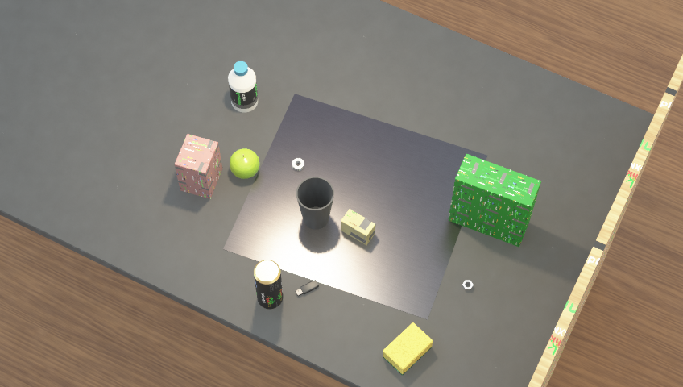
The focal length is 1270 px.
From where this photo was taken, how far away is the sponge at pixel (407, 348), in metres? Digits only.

2.5

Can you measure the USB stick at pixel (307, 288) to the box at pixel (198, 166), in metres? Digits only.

0.3

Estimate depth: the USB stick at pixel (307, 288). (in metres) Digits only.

2.6

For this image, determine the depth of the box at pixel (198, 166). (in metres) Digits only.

2.6

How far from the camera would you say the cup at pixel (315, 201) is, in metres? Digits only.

2.7

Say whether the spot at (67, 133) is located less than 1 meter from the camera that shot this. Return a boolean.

false

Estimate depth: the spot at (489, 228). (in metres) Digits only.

2.6

